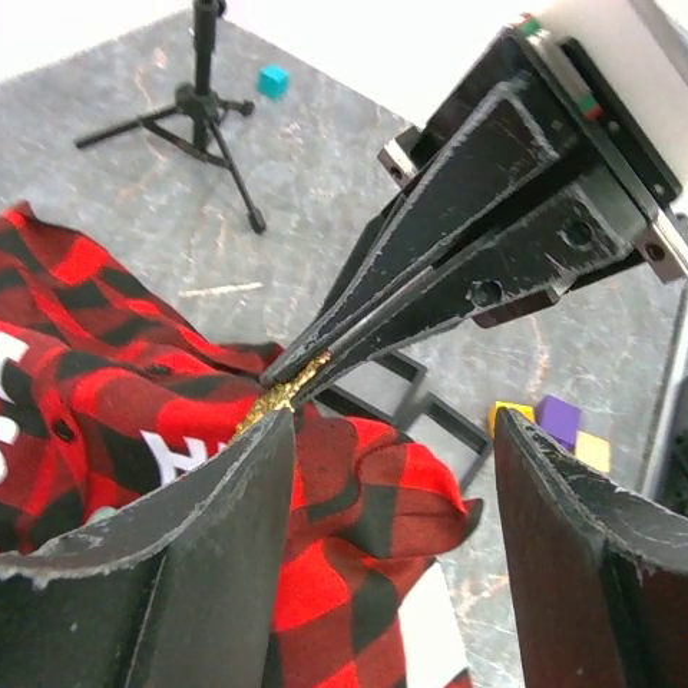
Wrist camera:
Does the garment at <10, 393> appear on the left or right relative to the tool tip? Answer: Left.
